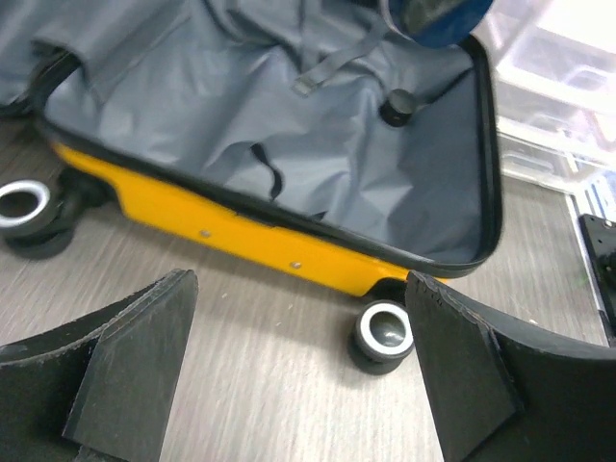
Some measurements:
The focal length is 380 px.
With pixel columns counted from the left edge, is the black wheel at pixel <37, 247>'s column minus the centre column positive or negative? -> negative
For a loop over y counting down from height-1 in top-left-origin pixel coordinates, which is reached first, the black wheel or the small black round cap at pixel <397, 111>? -> the black wheel
Nudge the small black round cap at pixel <397, 111> a little rightward in the picture: are the luggage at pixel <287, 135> and the small black round cap at pixel <397, 111> then further apart or closer together? -> further apart
If this photo were flipped upside down, would the black wheel appear below the small black round cap at pixel <397, 111>? -> no
If the camera focused exactly on the black wheel, would the small black round cap at pixel <397, 111> be blurred because it lies behind the focus or in front of the focus? -> behind the focus
To put the black wheel dead centre, is aiming the camera a bit more to the left the correct fix? -> yes
